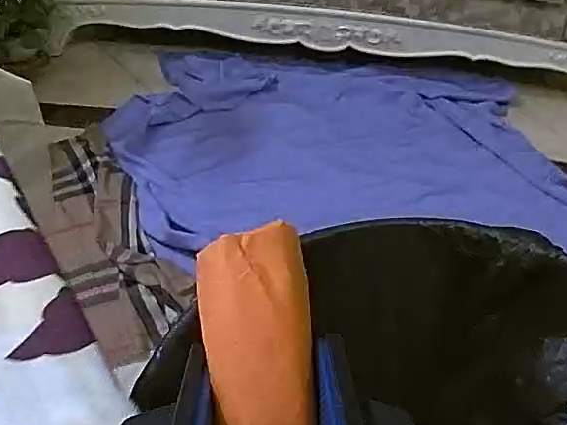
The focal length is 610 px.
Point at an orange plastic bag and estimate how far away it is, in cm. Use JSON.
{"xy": [253, 300], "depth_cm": 11.1}
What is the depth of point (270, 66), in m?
1.58
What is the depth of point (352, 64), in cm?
159.2
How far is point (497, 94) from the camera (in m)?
1.50
